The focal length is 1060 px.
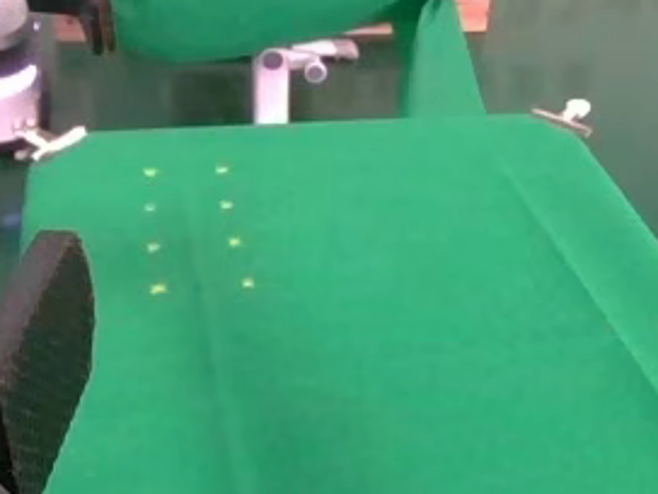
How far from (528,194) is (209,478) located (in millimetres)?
440

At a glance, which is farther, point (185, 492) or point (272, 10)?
point (272, 10)

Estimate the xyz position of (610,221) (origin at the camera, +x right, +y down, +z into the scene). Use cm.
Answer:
(26.2, -2.4, 97.4)

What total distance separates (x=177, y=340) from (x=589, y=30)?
85.91 inches

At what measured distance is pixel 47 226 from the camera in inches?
39.02

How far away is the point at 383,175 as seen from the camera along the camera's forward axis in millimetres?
1048

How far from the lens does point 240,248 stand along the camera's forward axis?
3.134 ft

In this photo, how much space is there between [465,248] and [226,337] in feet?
0.769

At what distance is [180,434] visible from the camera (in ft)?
2.539

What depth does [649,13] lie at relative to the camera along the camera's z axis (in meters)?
2.836

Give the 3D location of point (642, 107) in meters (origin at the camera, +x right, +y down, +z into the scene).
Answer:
(0.733, -0.326, 2.438)

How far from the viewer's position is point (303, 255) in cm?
94.4

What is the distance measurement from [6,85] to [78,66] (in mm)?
388

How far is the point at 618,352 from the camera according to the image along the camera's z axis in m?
0.832

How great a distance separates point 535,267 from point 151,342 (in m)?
0.335

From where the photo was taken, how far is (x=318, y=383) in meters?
0.815

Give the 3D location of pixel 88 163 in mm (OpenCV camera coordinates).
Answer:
(-245, -86, 1080)

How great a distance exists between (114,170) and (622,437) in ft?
1.861

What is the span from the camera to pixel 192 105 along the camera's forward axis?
2.258 meters
